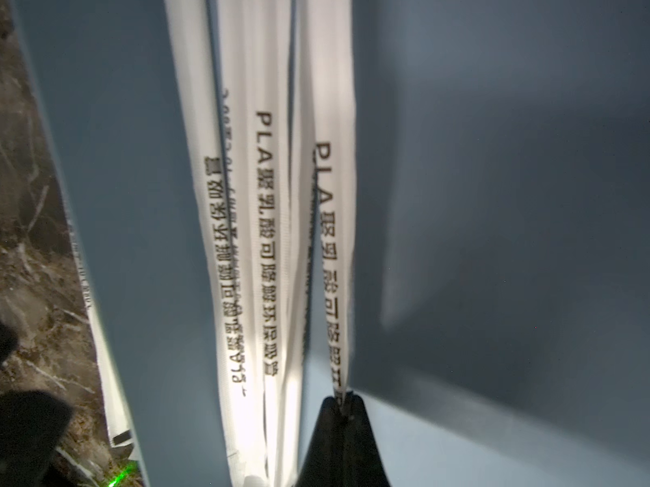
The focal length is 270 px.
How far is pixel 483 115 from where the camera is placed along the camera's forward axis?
0.062 metres

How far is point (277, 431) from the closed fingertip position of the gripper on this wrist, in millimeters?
37

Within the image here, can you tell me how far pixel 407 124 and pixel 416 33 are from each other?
18 mm

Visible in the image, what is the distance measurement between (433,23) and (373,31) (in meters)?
0.013

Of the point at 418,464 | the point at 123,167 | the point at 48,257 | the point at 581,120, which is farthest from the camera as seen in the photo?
the point at 48,257

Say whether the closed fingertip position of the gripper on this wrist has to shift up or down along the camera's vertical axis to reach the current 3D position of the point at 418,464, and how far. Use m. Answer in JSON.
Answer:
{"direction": "down", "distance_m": 0.026}

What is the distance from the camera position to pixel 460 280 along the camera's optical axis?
0.253ft

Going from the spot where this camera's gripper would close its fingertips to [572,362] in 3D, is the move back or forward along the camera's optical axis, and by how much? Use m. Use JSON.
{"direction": "back", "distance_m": 0.022}

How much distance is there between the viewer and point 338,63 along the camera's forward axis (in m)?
0.066

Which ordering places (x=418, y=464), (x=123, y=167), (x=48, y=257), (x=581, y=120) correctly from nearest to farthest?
(x=581, y=120), (x=123, y=167), (x=418, y=464), (x=48, y=257)

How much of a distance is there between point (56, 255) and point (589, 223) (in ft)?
0.820

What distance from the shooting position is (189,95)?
8.3cm

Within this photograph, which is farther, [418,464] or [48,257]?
[48,257]

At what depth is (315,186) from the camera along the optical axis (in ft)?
0.269

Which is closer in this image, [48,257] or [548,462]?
[548,462]

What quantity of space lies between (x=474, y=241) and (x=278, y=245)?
0.059m

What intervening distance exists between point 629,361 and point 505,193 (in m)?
0.053

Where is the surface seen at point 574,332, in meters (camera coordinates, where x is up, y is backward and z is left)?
(-0.022, -0.069, -0.067)

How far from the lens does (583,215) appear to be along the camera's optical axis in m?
0.061

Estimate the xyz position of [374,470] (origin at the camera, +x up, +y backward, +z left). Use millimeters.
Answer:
(-49, -61, -11)

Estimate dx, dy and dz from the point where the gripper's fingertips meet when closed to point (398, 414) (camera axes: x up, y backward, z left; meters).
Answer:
(-0.007, -0.005, -0.022)

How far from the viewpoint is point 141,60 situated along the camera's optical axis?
75 millimetres

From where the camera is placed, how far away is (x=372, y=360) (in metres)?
0.097

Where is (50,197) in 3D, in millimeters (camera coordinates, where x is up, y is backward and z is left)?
(23, -160, 152)

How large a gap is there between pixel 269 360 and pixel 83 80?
92 mm

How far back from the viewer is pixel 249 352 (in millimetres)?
108

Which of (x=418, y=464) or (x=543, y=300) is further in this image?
(x=418, y=464)
